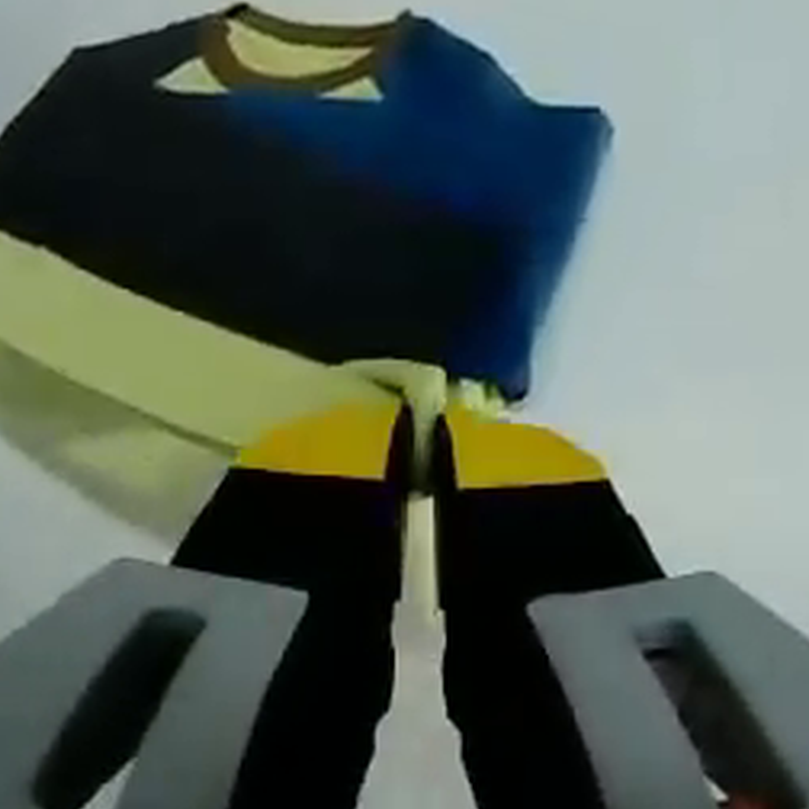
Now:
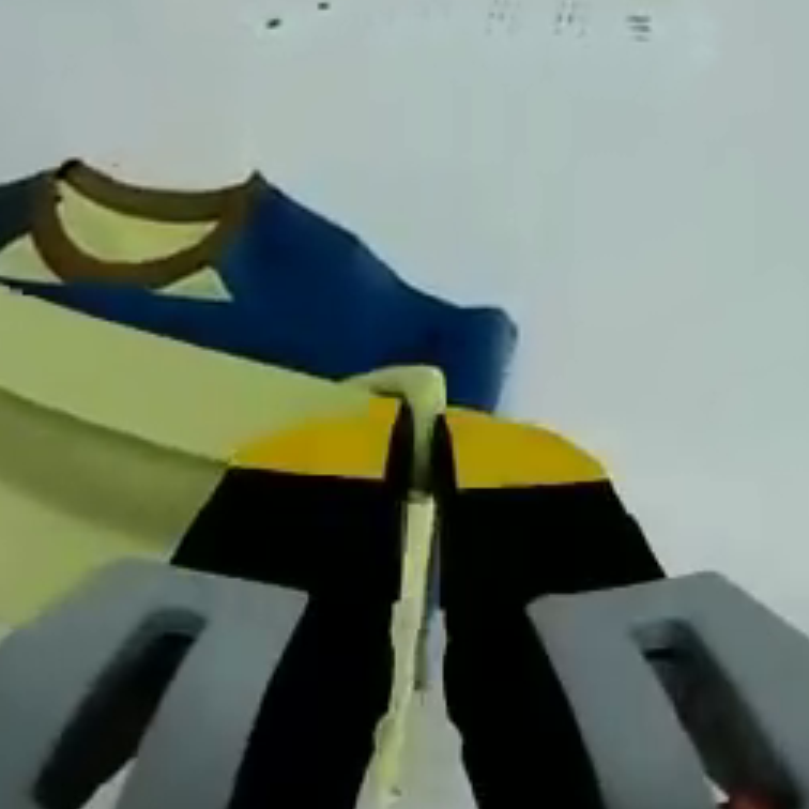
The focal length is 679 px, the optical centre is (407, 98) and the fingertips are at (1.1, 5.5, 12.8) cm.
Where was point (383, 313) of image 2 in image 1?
[510, 112]
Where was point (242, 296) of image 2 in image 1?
[392, 99]
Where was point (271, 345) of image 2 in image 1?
[394, 165]
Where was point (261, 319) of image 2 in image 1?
[407, 119]
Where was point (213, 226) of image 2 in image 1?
[367, 50]
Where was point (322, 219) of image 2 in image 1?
[464, 43]
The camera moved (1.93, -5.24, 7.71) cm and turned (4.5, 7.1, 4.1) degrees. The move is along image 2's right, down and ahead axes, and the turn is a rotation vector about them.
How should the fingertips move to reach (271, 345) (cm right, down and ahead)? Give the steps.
Match in image 1: (394, 165)
Lens distortion: too large to triangulate
Depth ≈ 25.1 cm
Right of the camera ≈ -5.4 cm
Down from the camera ≈ 9.7 cm
From the fingertips = (right, down, depth) - fingertips = (-5.4, 9.7, 25.1) - (1.1, 5.5, 12.8) = (-6.5, 4.2, 12.3) cm
Between the fingers? no
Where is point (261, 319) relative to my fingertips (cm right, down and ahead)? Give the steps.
Match in image 1: (407, 119)
Lens distortion: too large to triangulate
Depth ≈ 26.1 cm
Right of the camera ≈ -5.9 cm
Down from the camera ≈ 9.0 cm
From the fingertips = (right, down, depth) - fingertips = (-5.9, 9.0, 26.1) - (1.1, 5.5, 12.8) = (-7.0, 3.5, 13.3) cm
Between the fingers? no
